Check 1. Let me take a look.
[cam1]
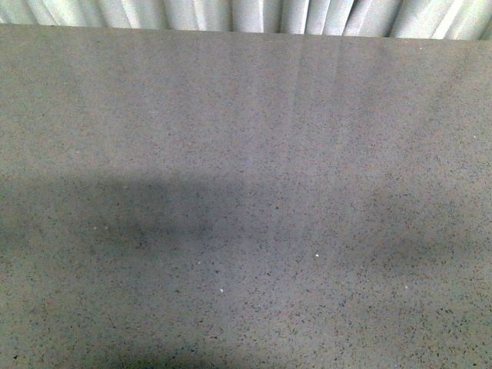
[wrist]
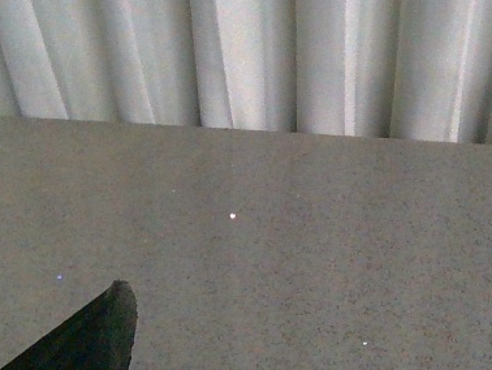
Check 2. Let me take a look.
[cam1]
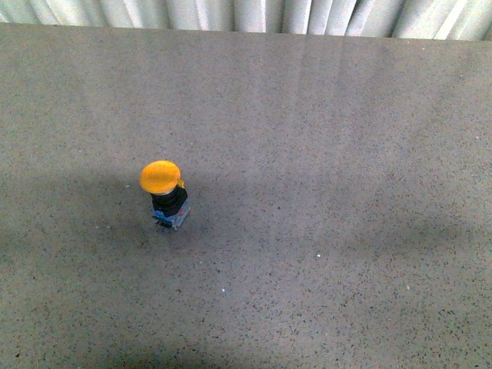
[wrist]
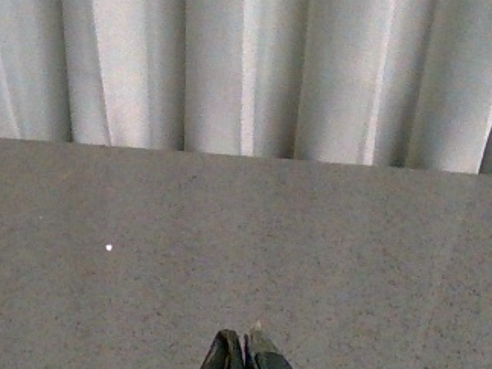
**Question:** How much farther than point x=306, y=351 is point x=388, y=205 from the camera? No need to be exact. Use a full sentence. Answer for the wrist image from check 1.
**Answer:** Compared with point x=306, y=351, point x=388, y=205 is farther from the lens by 17 cm.

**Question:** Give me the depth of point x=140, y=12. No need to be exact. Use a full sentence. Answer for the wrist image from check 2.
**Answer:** The range from the camera to point x=140, y=12 is 65 cm.

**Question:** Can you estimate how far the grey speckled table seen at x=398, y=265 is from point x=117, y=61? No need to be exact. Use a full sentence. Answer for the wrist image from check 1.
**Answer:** From point x=117, y=61 to the grey speckled table seen at x=398, y=265 it is 46 cm.

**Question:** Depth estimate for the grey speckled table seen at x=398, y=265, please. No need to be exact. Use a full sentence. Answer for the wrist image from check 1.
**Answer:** The estimated depth of the grey speckled table seen at x=398, y=265 from the camera is 46 cm.

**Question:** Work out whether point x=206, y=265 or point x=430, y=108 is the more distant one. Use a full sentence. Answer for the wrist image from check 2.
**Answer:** Depth comparison of point x=206, y=265 and point x=430, y=108: the farther is point x=430, y=108.

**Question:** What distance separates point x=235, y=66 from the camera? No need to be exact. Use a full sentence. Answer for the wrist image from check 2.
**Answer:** Point x=235, y=66 appears at a camera distance of 66 cm.

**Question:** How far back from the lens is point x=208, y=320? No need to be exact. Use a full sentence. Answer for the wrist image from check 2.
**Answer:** From the lens, point x=208, y=320 is about 45 cm away.

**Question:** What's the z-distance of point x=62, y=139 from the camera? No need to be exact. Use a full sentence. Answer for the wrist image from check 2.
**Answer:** The z-distance from the camera to point x=62, y=139 is 74 cm.

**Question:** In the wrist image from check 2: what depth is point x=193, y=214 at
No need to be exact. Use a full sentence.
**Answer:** The estimated depth of point x=193, y=214 from the camera is 60 cm.

